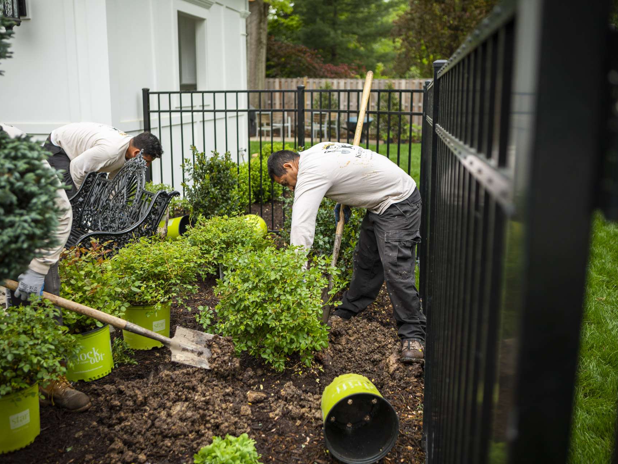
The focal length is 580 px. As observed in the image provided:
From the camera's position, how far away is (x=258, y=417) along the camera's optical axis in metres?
3.13

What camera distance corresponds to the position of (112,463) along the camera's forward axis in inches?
104

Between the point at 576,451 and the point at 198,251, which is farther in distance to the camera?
the point at 198,251

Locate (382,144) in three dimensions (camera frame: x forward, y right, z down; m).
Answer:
(16.51, 2.09, -2.50)

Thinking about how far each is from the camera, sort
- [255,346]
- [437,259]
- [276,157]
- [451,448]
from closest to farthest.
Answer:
[451,448] → [437,259] → [255,346] → [276,157]

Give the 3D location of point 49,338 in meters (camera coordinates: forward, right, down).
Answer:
(2.75, -1.25, 0.51)

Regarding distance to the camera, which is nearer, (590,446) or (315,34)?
(590,446)

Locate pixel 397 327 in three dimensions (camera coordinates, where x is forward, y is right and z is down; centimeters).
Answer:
(457, 70, 75)

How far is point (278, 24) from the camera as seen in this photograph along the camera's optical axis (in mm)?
27914

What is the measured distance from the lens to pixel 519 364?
2.56ft

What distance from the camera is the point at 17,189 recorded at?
171 centimetres

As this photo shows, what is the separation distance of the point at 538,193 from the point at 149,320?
3599 mm

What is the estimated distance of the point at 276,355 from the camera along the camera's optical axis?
11.6 feet

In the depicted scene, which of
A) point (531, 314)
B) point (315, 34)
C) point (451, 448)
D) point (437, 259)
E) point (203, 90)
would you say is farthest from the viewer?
point (315, 34)

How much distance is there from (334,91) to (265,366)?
3798mm

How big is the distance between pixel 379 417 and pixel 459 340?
5.28 ft

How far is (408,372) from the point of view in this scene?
385 centimetres

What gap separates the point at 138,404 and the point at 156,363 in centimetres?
64

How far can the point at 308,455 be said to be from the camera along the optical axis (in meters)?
2.86

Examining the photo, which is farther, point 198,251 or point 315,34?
point 315,34

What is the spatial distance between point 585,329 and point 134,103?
5868mm

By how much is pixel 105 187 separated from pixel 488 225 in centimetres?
497

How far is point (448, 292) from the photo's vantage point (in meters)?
1.87
